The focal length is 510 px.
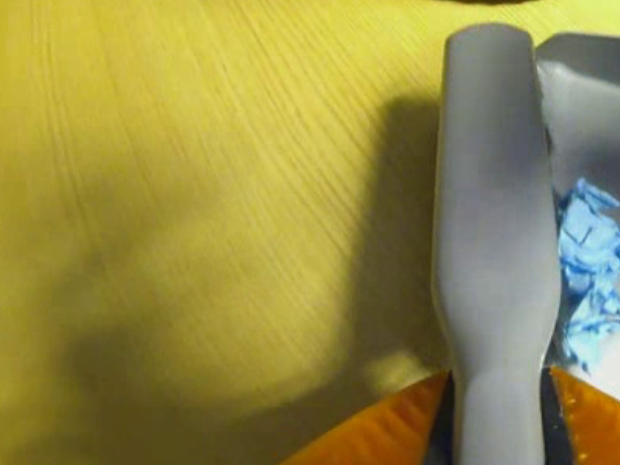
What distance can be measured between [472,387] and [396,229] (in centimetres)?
10.8

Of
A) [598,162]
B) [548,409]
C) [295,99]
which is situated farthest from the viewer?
[295,99]

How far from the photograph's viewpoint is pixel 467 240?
130mm

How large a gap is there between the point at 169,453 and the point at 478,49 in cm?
22.1

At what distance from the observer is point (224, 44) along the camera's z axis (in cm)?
25.1

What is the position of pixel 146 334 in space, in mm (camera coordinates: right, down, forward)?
(-75, 51, 210)

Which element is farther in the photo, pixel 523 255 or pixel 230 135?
pixel 230 135

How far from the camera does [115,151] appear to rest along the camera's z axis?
237 mm

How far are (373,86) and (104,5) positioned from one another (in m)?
0.190

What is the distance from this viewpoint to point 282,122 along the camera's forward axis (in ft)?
0.759

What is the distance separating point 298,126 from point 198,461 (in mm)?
175

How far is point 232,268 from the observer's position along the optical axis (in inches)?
8.39

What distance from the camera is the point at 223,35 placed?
0.254 m

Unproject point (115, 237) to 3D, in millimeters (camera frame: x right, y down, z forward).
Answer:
(-92, 6, 223)

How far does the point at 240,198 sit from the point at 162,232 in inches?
1.60

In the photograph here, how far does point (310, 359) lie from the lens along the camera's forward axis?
0.199 m

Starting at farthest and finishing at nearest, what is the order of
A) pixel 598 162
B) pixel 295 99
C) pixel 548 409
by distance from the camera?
pixel 295 99 → pixel 598 162 → pixel 548 409

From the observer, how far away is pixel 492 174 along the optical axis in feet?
0.440

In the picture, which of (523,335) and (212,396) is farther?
(212,396)

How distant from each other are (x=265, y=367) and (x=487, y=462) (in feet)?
0.386

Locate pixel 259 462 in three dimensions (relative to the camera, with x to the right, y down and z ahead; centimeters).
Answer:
(-3.0, 10.6, 18.8)

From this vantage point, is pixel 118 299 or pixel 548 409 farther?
pixel 118 299

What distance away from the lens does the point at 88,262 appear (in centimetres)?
22.1
